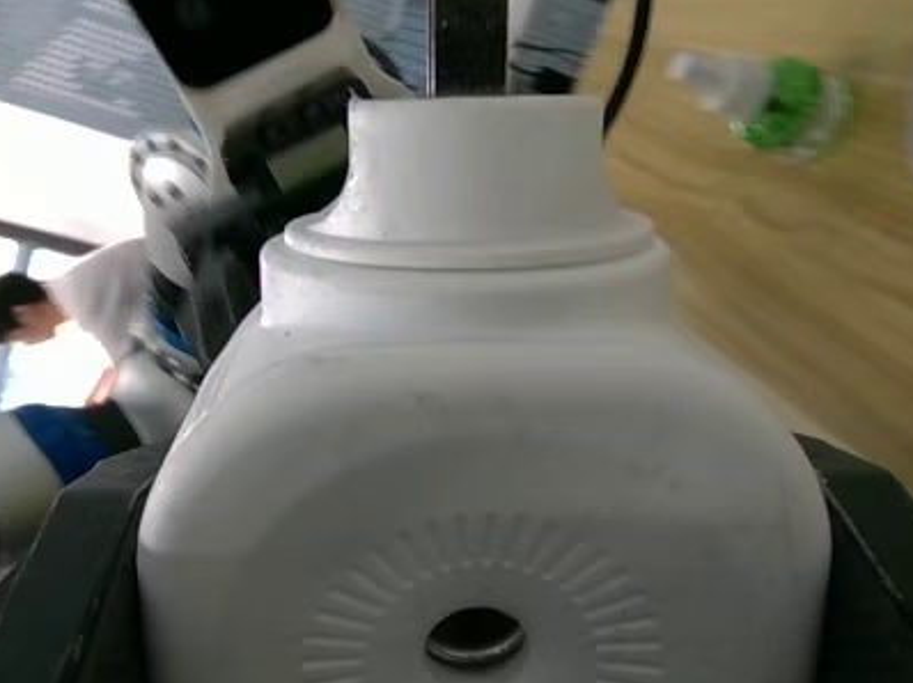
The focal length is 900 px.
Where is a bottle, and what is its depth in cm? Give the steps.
Position in the image: (785, 106)
Opposite edges: (672, 79), (844, 120)
Size in pixels = sqrt((844 - 672)**2 + (120 - 79)**2) = 177 px
True size ~ 8.6 cm
Distance from the camera = focal length * true size / size in pixels = 900 * 8.6 / 177 = 43.7 cm
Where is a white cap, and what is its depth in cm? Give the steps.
Position in the image: (730, 85)
Opposite edges: (683, 83), (772, 90)
Size in pixels = sqrt((772 - 683)**2 + (90 - 83)**2) = 89 px
True size ~ 4.3 cm
Distance from the camera = focal length * true size / size in pixels = 900 * 4.3 / 89 = 43.5 cm
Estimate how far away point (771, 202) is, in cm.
46.9
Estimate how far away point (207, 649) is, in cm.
7.2
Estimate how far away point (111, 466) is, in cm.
8.5
